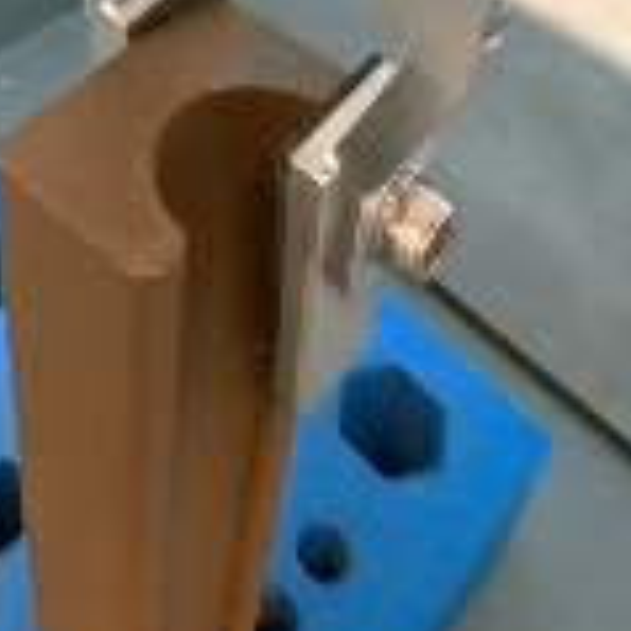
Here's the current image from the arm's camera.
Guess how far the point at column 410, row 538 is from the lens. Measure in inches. 11.0 in.
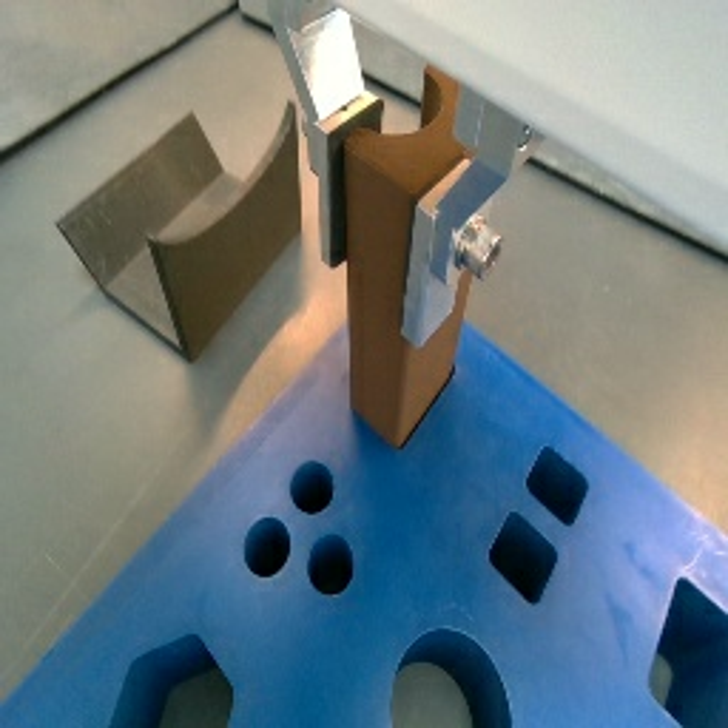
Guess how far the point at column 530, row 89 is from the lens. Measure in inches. 2.7 in.
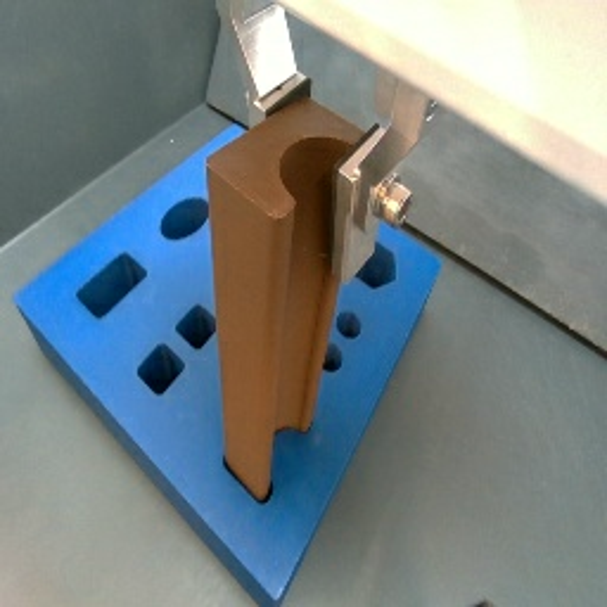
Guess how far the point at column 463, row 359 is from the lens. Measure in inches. 12.7 in.
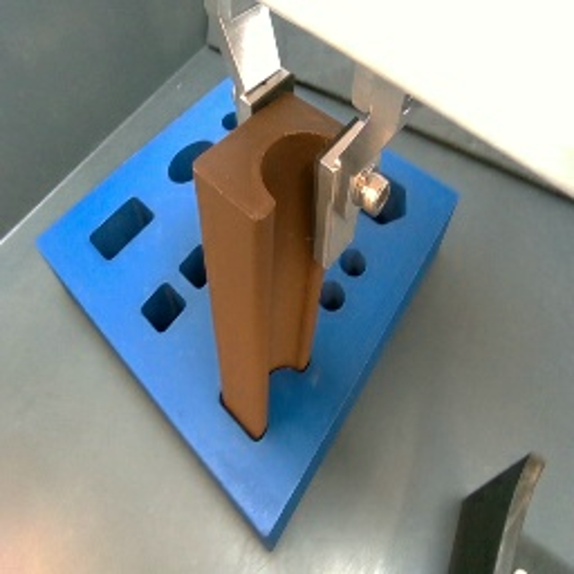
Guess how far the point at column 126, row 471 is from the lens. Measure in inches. 8.9 in.
